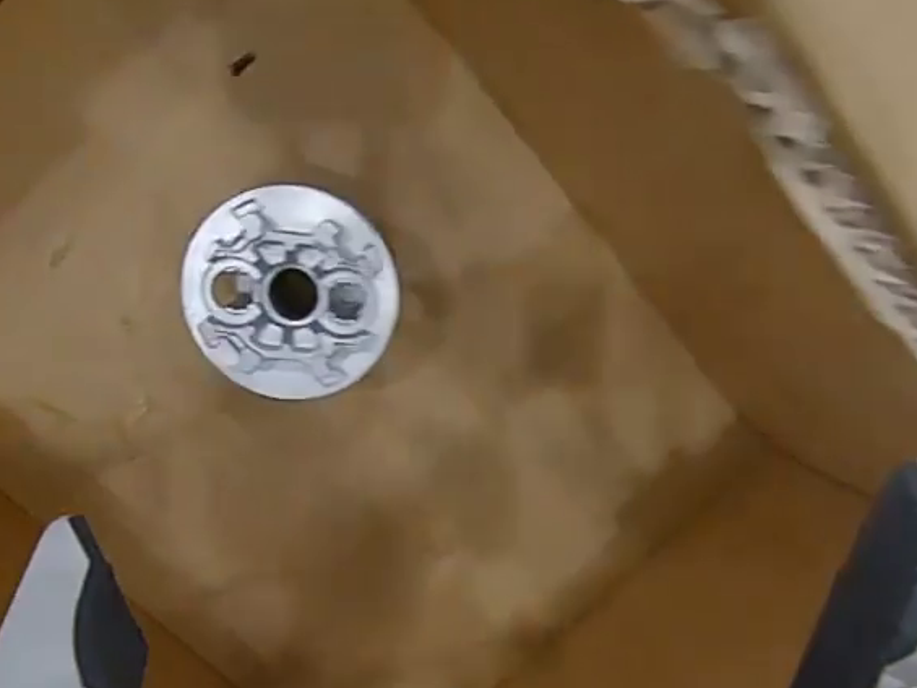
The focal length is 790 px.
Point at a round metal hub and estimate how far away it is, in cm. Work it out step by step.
Position in the image: (289, 288)
Edges: (182, 292), (398, 292)
Apparent size = 398 − 182 = 216 px
Real size ≈ 6.3 cm
Distance = focal length × real size ÷ apparent size = 790 × 6.3 ÷ 216 = 23.0 cm
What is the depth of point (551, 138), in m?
0.25
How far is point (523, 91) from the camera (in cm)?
23.8
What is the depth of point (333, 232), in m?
0.23
